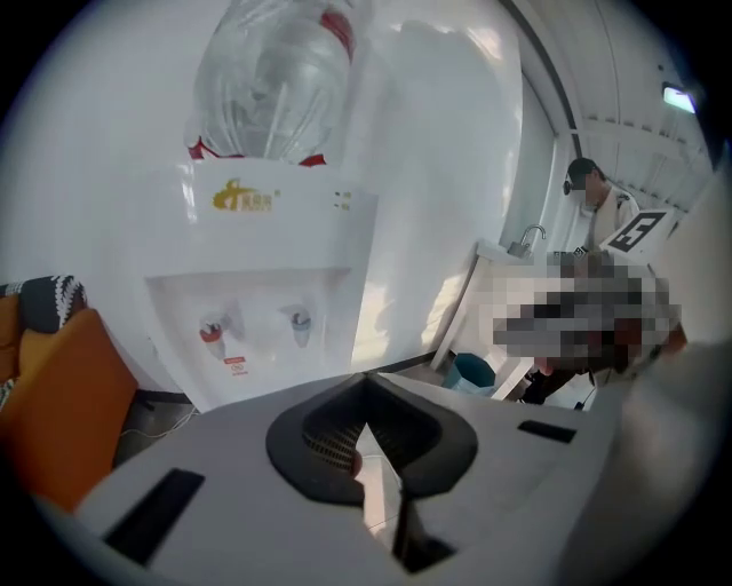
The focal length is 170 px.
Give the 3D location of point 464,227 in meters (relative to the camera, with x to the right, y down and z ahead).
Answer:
(0.443, -0.278, 0.668)

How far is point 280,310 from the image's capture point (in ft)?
0.772

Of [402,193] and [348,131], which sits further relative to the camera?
[402,193]

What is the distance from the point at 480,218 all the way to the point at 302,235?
852 mm

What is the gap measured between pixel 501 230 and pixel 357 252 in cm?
103.2

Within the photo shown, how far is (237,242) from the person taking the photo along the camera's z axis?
142mm

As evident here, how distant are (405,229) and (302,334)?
489 millimetres

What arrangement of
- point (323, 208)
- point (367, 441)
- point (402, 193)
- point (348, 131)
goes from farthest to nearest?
point (367, 441), point (402, 193), point (348, 131), point (323, 208)

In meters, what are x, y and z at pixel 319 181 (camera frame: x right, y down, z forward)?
(-0.045, -0.111, 0.155)

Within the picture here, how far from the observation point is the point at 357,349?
73.8cm

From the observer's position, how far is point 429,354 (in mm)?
1041

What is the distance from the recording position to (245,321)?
0.706ft

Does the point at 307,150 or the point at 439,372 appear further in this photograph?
the point at 439,372

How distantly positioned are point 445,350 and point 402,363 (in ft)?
0.918

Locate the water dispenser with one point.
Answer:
(270, 245)

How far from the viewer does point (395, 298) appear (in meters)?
0.686

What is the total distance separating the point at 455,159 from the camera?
0.500 m

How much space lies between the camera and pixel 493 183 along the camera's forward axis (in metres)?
0.625
